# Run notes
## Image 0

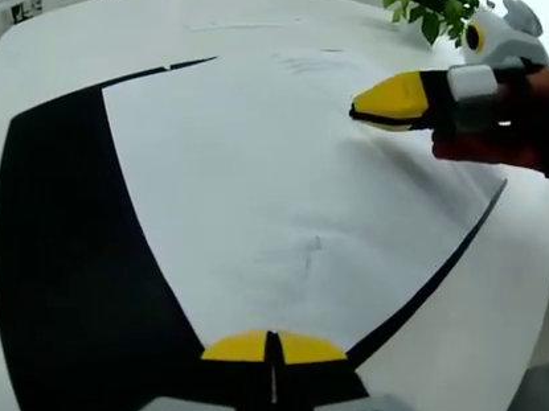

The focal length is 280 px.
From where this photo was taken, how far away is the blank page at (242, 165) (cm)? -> 18.5
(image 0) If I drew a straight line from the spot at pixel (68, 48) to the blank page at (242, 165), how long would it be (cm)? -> 38.7
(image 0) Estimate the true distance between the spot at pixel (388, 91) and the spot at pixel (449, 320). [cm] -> 15.3
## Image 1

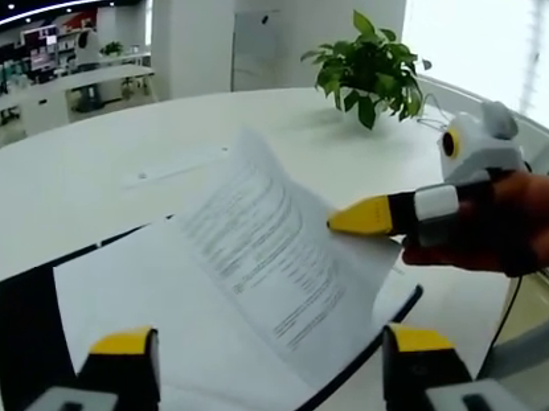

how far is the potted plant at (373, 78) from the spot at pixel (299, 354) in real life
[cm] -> 77.4
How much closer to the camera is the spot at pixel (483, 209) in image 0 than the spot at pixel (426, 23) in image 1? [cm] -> 154.8
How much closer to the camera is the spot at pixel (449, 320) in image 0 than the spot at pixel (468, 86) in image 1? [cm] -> 158.7
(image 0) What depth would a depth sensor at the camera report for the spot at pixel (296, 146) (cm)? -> 20.7
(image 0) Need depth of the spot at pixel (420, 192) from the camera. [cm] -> 19.7
